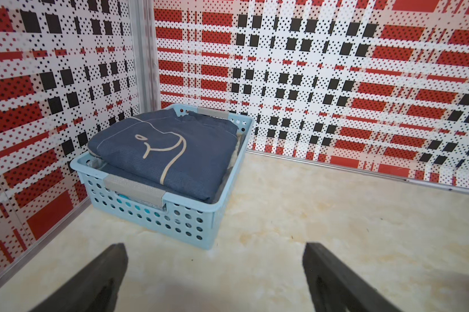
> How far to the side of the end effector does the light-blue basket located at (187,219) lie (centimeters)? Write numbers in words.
Left by three centimetres
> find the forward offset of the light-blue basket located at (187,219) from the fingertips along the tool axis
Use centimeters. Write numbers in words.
Eleven centimetres
